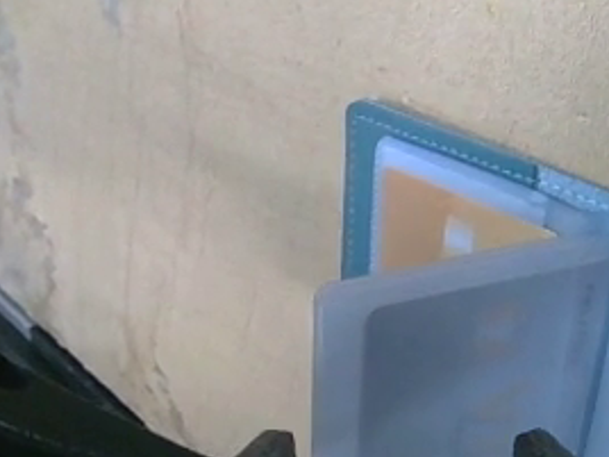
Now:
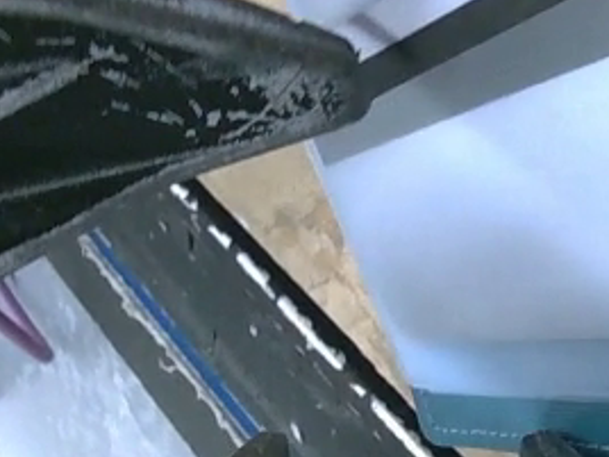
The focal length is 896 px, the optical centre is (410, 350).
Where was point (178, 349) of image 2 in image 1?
out of view
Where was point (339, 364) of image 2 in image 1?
out of view
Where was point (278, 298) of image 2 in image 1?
out of view
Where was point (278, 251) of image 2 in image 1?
out of view
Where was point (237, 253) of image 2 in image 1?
out of view
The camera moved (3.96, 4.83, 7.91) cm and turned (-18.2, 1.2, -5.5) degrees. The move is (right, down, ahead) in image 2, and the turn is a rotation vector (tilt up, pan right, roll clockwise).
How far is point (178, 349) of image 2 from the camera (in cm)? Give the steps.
Match in image 1: out of view, so can't triangulate
Estimated depth: about 28.5 cm
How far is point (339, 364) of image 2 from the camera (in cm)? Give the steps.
Match in image 1: out of view, so can't triangulate
Estimated depth: about 21.1 cm
